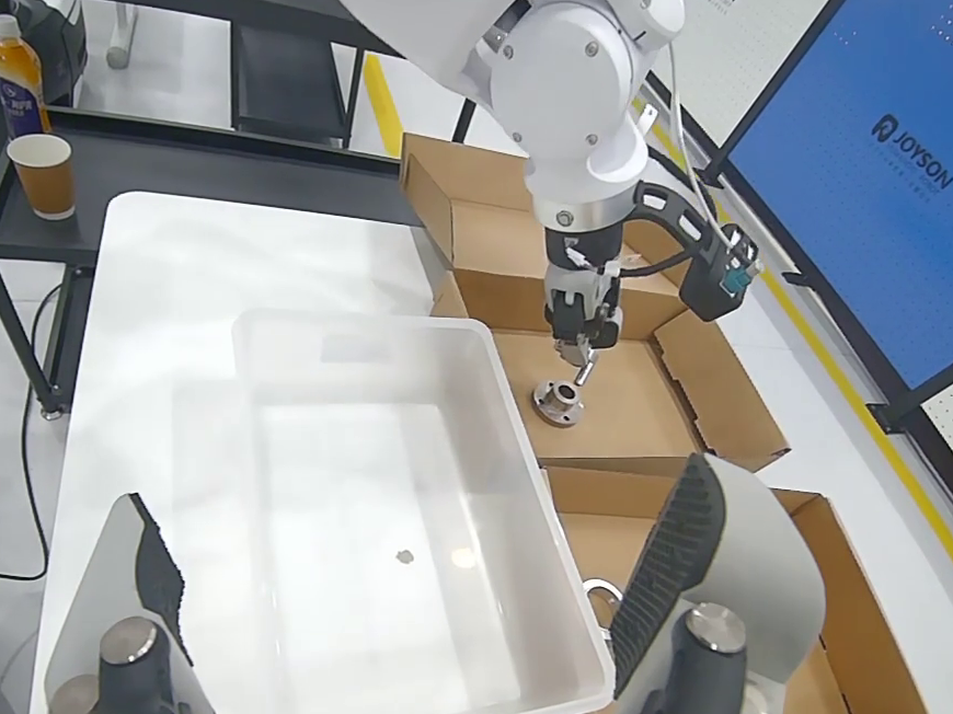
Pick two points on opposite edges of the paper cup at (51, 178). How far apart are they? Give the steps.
Physical size ≈ 11.1 cm
Endpoints: (32, 134), (68, 216)
Apparent size = √((68 − 32)² + (216 − 134)²) = 90 px
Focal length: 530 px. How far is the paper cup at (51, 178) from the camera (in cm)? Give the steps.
Distance = focal length × physical size ÷ apparent size = 530 × 11.1 ÷ 90 = 65.4 cm
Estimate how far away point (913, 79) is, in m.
1.635
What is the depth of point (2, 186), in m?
0.684
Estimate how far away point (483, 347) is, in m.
0.409
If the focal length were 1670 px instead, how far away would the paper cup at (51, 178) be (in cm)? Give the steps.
Distance = focal length × physical size ÷ apparent size = 1670 × 11.1 ÷ 90 = 206.0 cm
